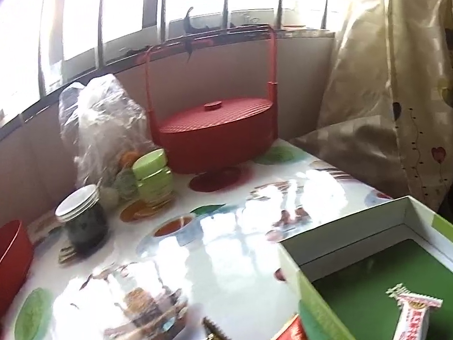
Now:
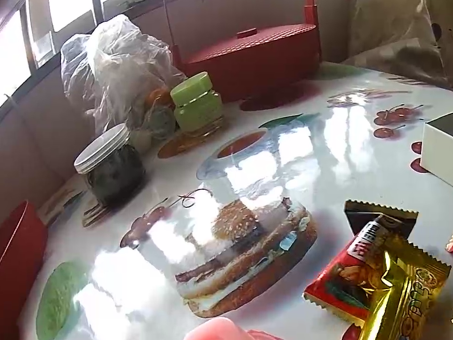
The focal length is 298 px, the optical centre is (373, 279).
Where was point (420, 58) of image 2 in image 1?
[378, 137]
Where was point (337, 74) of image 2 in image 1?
[277, 159]
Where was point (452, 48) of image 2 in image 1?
[410, 129]
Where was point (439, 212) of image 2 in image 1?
[275, 320]
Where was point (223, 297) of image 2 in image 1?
out of view
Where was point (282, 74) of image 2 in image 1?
[230, 154]
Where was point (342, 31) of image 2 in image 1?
[316, 101]
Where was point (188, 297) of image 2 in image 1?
out of view
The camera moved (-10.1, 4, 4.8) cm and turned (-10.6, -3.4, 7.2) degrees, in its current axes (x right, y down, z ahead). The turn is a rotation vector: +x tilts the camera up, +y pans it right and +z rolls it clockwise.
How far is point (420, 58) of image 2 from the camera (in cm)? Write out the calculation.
Match in image 1: (378, 137)
Lens distortion: too large to triangulate
Estimated depth ≈ 50.1 cm
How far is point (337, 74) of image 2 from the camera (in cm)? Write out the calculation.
Match in image 1: (277, 159)
Lens distortion: too large to triangulate
Estimated depth ≈ 34.0 cm
